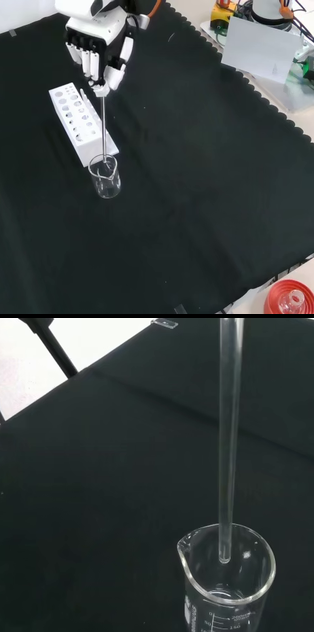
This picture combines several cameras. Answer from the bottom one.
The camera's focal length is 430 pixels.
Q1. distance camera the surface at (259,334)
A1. 750 millimeters

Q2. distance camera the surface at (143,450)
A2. 549 millimeters

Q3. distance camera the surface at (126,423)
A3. 588 millimeters

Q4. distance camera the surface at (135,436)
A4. 569 millimeters

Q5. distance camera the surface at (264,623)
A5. 383 millimeters

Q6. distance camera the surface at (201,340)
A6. 743 millimeters

